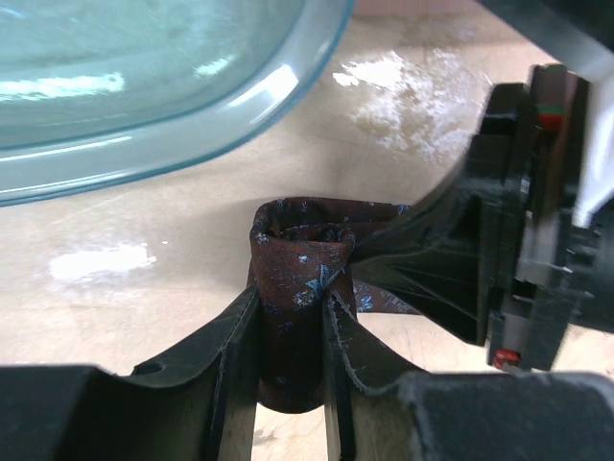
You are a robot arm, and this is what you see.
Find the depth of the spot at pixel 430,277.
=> 16.9 centimeters
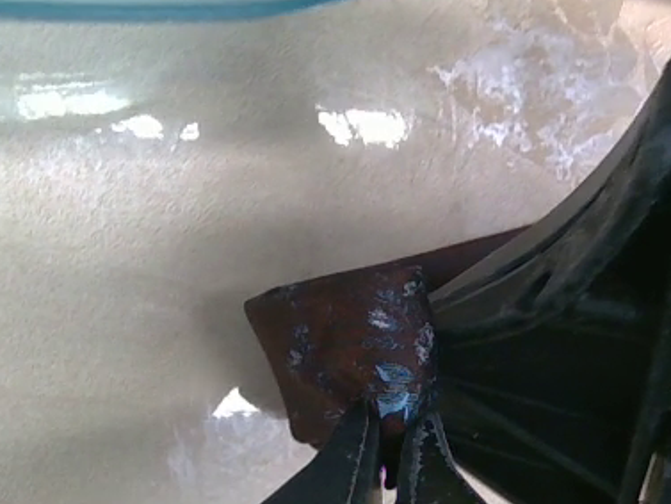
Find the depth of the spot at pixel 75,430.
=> 17.0 centimeters
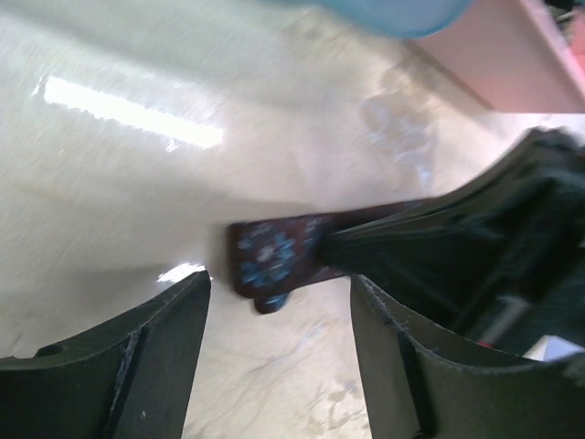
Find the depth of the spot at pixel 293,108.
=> 19.1 centimeters
